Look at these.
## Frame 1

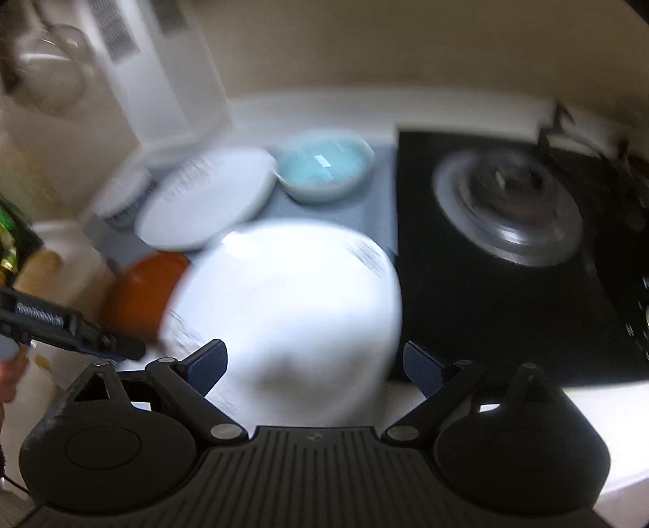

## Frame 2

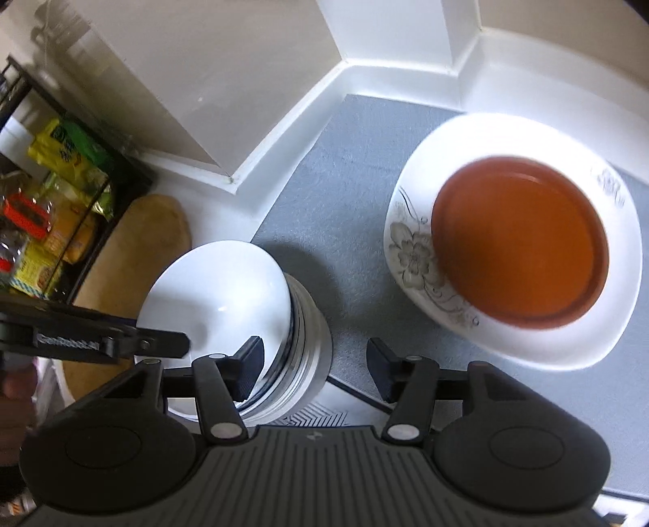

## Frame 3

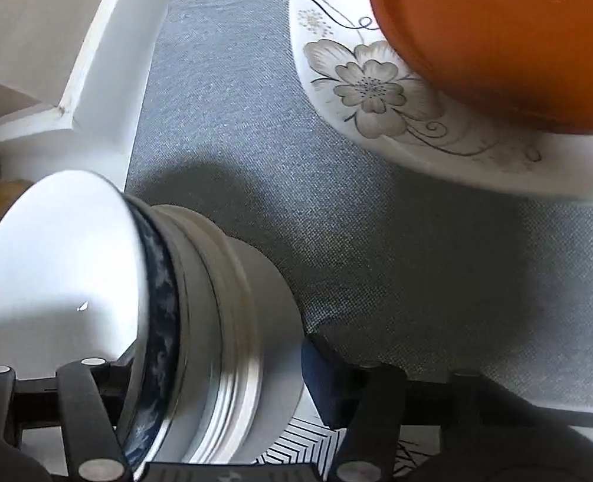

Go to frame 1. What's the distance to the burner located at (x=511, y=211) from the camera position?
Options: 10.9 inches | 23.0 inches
10.9 inches
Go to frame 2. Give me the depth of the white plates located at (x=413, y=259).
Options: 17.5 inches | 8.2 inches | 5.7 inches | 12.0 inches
8.2 inches
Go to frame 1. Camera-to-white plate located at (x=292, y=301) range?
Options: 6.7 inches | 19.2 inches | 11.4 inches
11.4 inches
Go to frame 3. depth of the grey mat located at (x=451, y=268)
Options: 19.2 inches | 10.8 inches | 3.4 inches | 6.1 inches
6.1 inches
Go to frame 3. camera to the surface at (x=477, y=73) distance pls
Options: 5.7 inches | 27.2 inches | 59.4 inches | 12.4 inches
5.7 inches
